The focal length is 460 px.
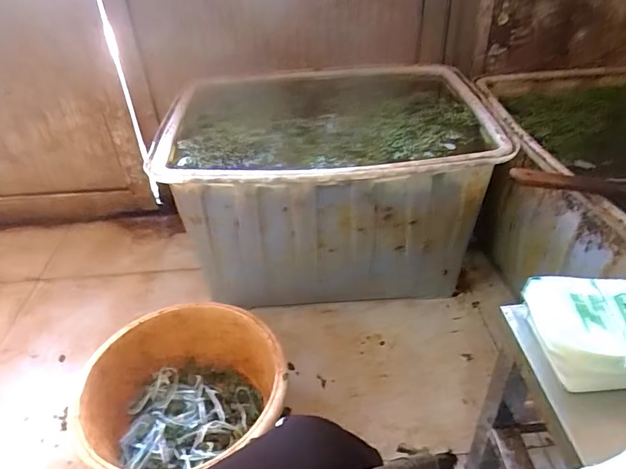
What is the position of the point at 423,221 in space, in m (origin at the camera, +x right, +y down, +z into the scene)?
(0.242, -0.027, 1.005)

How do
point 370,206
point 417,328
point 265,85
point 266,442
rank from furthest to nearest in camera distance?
point 265,85 → point 417,328 → point 370,206 → point 266,442

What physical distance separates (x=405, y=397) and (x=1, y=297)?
120.2 cm

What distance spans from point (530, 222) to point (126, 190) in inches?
50.55

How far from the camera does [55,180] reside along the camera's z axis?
1.59 metres

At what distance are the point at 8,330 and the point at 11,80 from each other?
2.525 feet

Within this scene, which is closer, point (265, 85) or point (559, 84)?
point (559, 84)

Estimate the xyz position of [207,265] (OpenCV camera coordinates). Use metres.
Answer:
(-0.260, 0.076, 1.136)

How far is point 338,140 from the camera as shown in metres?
1.05

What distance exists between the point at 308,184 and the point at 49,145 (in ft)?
3.55

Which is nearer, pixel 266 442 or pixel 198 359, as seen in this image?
pixel 266 442

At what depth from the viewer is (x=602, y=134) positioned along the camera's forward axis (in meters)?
1.17

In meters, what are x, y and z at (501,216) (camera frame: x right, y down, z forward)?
(0.460, -0.044, 1.124)

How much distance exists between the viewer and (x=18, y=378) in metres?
1.10

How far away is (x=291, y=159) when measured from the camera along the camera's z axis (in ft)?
3.26

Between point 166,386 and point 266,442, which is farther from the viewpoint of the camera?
point 166,386

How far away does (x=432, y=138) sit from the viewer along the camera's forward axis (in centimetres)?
102.8

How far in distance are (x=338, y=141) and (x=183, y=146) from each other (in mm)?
353

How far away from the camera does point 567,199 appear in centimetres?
87.8

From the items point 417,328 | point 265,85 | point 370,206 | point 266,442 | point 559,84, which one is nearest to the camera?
point 266,442

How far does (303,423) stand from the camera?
469 millimetres

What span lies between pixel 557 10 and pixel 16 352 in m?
1.69

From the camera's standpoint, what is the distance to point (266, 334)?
37.89 inches
